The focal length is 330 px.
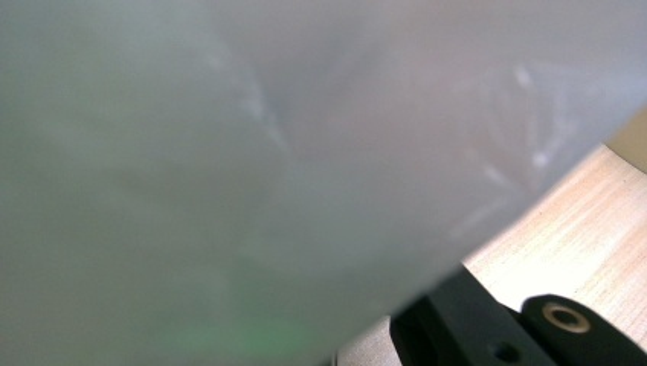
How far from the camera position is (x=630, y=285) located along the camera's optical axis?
0.133 meters

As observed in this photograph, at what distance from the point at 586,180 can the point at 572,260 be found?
0.051 metres

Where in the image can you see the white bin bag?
[267,151]

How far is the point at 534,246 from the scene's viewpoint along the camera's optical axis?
136 mm

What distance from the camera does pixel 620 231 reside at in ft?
0.487

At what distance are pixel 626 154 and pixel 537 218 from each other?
0.078m

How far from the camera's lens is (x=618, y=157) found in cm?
17.6

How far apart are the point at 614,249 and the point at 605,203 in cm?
2.5

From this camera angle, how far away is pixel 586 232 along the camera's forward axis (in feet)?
0.476

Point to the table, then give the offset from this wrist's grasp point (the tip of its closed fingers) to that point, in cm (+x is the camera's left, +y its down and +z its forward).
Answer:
[580, 221], offset (-10.6, 1.0, 3.4)

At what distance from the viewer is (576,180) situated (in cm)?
16.2

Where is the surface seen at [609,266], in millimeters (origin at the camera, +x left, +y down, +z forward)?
(-119, 35, 137)

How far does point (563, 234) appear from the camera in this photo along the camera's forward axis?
0.142 meters

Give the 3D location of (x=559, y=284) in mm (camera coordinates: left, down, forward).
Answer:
(-92, 39, 128)

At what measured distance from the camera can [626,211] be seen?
0.156 metres
